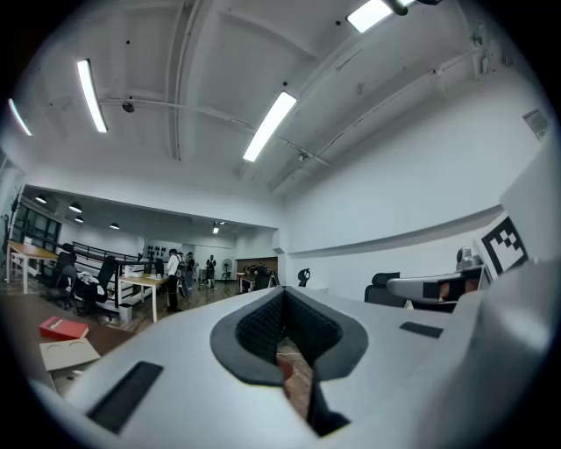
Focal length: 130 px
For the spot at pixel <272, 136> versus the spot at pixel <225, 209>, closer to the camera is the spot at pixel <272, 136>.
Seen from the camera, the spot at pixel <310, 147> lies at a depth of 7.3 feet.
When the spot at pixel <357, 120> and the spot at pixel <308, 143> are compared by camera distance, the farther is the spot at pixel <308, 143>.
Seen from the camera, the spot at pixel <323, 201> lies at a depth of 7.9 feet.
